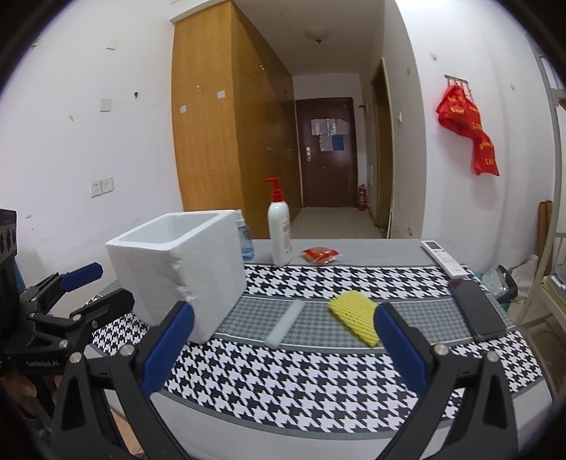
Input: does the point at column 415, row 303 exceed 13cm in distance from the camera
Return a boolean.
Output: true
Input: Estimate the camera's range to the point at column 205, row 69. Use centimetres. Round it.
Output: 120cm
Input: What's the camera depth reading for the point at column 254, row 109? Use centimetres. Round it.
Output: 165cm
